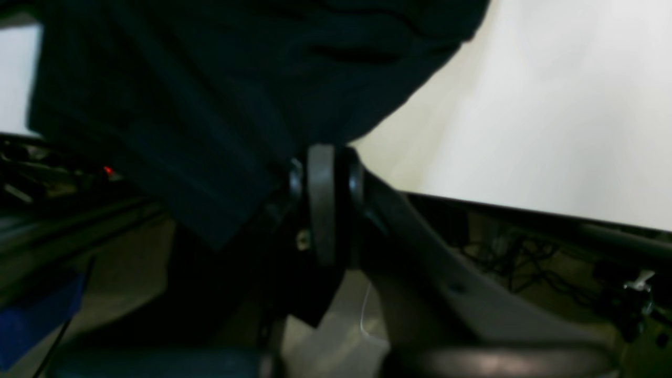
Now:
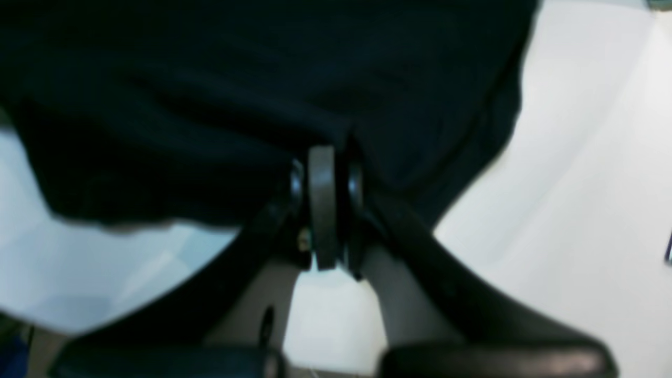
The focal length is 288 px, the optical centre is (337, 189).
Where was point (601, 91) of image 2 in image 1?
out of view
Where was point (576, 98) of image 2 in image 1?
out of view
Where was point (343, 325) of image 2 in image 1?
[421, 144]
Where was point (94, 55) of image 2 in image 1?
out of view
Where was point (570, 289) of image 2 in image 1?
[656, 103]
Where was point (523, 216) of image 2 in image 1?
[597, 15]
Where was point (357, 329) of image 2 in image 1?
[436, 149]
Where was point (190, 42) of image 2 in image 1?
out of view
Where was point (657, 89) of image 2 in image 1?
out of view
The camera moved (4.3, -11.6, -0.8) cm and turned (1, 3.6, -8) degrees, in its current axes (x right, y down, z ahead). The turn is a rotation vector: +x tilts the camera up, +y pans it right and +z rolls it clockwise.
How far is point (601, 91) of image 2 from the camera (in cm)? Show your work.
In image 1: out of view, so can't triangulate
Depth: about 22.5 cm
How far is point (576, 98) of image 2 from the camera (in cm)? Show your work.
In image 1: out of view, so can't triangulate
Depth: about 22.1 cm
